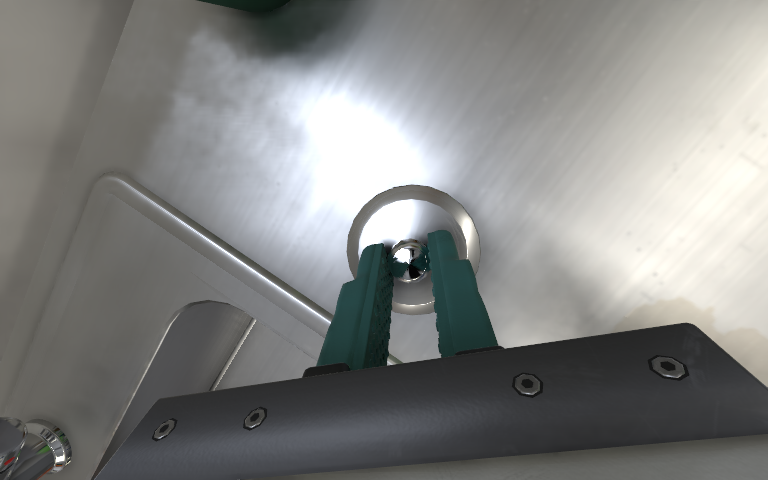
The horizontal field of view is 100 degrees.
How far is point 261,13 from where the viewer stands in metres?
0.20

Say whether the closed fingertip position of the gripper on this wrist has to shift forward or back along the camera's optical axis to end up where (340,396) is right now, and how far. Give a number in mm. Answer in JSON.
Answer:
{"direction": "back", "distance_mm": 90}

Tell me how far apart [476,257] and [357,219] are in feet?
0.20

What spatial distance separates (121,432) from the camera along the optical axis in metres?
0.30

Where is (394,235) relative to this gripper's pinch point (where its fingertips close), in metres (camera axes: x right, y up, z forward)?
(-0.007, 0.010, 0.008)

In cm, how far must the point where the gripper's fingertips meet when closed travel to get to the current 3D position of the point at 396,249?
1.2

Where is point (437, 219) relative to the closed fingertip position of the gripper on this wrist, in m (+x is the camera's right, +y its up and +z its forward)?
(0.014, 0.017, 0.004)

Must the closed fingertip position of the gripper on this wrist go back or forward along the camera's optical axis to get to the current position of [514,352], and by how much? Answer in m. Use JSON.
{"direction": "back", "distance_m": 0.092}

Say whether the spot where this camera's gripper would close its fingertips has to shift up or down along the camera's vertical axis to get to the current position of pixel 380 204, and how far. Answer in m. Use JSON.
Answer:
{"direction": "up", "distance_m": 0.025}

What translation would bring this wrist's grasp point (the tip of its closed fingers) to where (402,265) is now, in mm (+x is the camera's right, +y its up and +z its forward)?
(-4, -4, -9)

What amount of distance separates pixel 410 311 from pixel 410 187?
0.209 feet

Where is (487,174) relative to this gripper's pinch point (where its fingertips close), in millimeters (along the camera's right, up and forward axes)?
(52, 48, 50)

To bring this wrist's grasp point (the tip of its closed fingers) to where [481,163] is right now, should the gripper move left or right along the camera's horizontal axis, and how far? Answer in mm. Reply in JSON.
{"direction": "right", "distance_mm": 48}

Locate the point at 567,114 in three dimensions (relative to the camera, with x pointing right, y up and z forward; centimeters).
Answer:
(10.7, 7.3, 18.9)

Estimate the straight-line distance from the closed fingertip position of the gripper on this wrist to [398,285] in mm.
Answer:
21

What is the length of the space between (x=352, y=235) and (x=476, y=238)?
6.2cm

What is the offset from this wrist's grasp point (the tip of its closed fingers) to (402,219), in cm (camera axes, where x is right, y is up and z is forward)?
(-0.3, 1.7, 0.6)

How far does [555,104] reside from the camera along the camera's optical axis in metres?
0.19

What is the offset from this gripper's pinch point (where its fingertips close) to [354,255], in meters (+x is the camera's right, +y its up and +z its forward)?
(-0.027, -0.001, 0.014)

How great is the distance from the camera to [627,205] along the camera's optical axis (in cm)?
19.4
